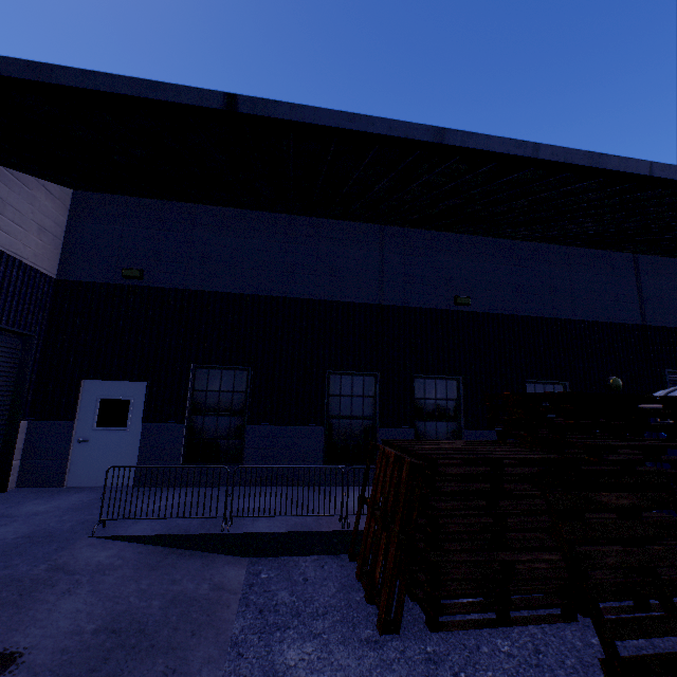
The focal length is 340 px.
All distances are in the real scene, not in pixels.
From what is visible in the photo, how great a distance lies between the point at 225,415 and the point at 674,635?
27.5 ft

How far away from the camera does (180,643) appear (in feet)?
11.4

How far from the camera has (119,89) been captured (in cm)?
328

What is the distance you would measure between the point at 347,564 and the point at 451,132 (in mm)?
6239

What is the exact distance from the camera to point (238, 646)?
3.55 meters

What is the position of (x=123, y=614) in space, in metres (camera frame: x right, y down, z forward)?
(-2.37, 3.03, 3.73)

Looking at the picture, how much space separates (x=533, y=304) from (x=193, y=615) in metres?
11.2

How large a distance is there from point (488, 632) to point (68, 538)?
234 inches

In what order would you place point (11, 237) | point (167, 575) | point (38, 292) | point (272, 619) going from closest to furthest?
point (272, 619) < point (167, 575) < point (11, 237) < point (38, 292)

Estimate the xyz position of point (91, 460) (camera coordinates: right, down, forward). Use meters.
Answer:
(-5.91, 2.92, 8.10)

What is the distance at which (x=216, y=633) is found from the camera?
3705mm

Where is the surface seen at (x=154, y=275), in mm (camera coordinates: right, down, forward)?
(-4884, -1675, 9008)

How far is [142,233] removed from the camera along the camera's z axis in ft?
30.0

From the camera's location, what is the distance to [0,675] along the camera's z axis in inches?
109

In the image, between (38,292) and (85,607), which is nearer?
(85,607)

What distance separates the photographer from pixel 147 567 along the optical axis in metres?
4.71

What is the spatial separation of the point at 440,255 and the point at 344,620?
927 centimetres

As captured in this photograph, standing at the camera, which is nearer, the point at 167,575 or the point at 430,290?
the point at 167,575

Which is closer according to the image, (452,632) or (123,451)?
(452,632)

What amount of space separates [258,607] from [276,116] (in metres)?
5.71

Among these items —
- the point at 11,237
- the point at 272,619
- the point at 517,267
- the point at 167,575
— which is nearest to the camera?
the point at 272,619

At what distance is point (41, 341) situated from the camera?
8.25 meters

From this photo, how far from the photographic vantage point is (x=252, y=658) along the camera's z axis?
11.1 feet
